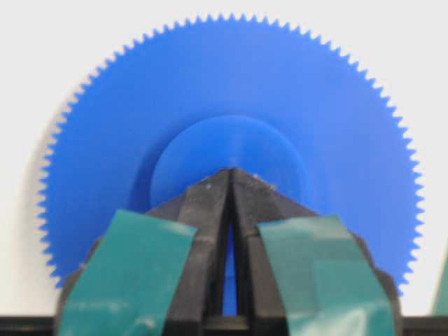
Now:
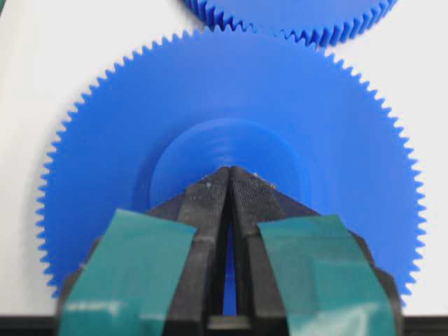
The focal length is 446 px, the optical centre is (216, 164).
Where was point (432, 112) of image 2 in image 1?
out of view
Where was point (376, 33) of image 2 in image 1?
out of view
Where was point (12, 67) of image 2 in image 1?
out of view
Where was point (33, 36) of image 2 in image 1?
out of view
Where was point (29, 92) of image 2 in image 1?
out of view
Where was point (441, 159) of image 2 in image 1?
out of view
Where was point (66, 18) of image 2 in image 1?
out of view
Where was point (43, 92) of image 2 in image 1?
out of view
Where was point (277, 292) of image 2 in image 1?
on the gripper
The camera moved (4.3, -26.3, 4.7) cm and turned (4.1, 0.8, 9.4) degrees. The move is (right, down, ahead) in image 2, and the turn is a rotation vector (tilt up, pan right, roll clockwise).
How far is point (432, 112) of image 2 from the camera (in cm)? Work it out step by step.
Match in image 1: out of view, so can't triangulate
Depth ≈ 13.1 cm
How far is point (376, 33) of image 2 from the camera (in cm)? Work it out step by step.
Match in image 1: out of view, so can't triangulate
Depth ≈ 13.4 cm
